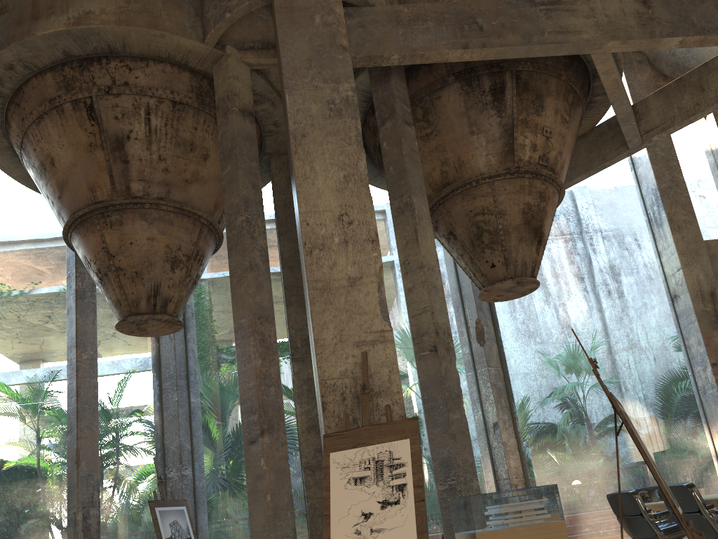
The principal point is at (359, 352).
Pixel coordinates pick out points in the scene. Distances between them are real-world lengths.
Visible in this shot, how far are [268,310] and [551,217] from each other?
13.7 ft

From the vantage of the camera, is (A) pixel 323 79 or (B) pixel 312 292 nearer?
(B) pixel 312 292

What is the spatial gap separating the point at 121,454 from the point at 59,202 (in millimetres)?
38017

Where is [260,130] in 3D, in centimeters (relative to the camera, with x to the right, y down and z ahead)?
(-137, -309, 856)

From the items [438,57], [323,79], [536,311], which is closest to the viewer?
[323,79]

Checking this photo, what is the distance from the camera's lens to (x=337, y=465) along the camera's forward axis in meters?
4.15

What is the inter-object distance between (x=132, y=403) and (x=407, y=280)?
60.4ft

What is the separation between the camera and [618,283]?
5083cm

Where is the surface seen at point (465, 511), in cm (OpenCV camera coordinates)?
(742, 1103, 4276)

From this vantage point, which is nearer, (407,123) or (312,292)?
(312,292)

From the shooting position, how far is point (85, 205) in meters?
7.30

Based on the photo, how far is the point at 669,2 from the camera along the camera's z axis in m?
7.10

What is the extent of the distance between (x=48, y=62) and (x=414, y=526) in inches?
260

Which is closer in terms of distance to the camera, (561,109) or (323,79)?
(323,79)

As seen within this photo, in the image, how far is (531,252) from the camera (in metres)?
8.01

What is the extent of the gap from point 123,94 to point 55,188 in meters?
1.43

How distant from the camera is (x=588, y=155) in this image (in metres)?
9.62

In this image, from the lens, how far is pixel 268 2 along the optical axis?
6.56m

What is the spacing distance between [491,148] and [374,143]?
1.84 meters

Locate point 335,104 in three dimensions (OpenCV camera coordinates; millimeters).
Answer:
(-205, -2165, 5369)

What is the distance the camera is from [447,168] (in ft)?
26.0

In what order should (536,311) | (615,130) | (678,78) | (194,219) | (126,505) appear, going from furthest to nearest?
(536,311) > (126,505) > (615,130) > (678,78) > (194,219)

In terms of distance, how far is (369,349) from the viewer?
477 cm
